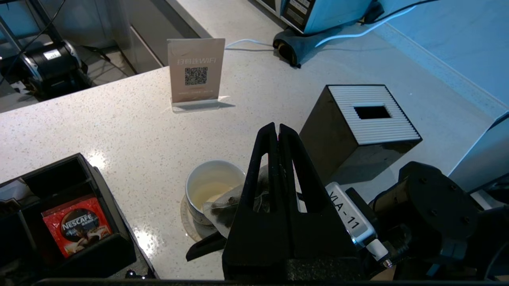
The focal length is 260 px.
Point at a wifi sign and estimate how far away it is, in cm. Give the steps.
Position in the image: (195, 72)
Opposite edges: (170, 75), (220, 74)
Span in pixels = √((220 − 170)² + (75 − 74)²) = 50 px
True span ≈ 9.8 cm
Distance from the camera = focal length × true span / span in pixels = 260 × 9.8 / 50 = 51.0 cm
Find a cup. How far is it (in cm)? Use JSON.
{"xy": [214, 186], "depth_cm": 41.9}
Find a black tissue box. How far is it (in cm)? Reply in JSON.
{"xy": [358, 127], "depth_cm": 41.7}
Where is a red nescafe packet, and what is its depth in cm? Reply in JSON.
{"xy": [75, 230], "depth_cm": 33.3}
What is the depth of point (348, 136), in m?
0.413
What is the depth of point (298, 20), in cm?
73.4
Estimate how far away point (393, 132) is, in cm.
43.6
